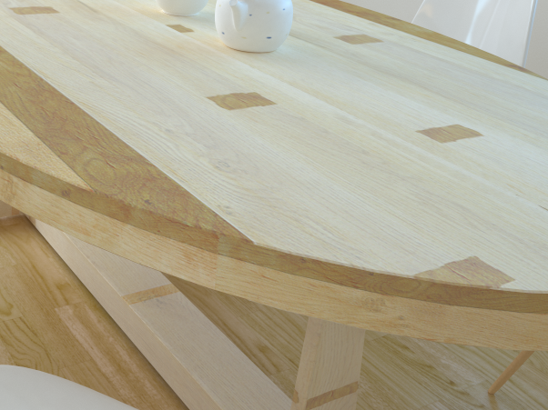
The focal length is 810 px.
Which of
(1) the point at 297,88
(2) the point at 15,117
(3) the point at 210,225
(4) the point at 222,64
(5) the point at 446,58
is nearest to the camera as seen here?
(3) the point at 210,225

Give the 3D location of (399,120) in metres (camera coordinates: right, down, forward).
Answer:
(0.19, -0.13, 1.21)

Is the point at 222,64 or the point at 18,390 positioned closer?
the point at 18,390

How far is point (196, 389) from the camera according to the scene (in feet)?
5.30

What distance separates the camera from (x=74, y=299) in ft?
6.50

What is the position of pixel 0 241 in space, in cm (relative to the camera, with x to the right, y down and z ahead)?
(-75, 10, 219)

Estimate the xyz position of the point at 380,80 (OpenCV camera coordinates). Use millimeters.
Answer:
(185, -216, 1396)

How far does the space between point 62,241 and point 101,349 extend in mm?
402

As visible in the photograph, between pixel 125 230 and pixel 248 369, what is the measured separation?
2.81ft

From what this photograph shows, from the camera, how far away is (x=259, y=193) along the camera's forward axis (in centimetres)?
91

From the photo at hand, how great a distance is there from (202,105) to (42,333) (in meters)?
0.91

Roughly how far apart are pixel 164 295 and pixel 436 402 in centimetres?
64

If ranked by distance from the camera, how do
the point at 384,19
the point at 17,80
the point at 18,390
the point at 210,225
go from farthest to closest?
1. the point at 384,19
2. the point at 17,80
3. the point at 18,390
4. the point at 210,225

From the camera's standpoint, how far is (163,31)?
1561 mm

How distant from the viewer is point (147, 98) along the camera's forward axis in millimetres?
1175

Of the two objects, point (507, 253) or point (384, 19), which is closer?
point (507, 253)

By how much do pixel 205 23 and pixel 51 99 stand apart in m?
0.61

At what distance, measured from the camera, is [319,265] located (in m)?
0.80

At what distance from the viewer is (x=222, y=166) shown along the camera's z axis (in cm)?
97

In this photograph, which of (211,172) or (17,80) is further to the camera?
(17,80)

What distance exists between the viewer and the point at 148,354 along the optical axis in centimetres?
177

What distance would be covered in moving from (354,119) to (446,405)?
0.86m

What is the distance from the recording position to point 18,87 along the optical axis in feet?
3.80
